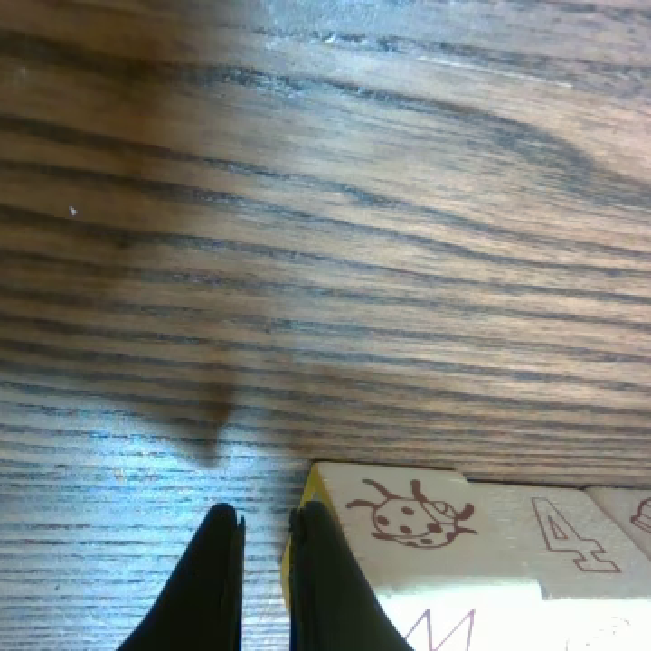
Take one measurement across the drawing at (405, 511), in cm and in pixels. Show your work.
Physical size ~ 1.8 cm
Opposite edges: (357, 499), (458, 524)
Apparent size = sqrt((458 - 357)**2 + (524 - 499)**2) = 104 px
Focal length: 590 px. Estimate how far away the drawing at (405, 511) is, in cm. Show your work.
Depth = focal length * physical size / apparent size = 590 * 1.8 / 104 = 10.2 cm
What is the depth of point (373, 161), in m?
0.09
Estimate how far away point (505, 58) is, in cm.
8.2
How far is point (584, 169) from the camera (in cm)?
9.1
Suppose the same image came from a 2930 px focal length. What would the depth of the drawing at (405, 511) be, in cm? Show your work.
Depth = focal length * physical size / apparent size = 2930 * 1.8 / 104 = 50.7 cm
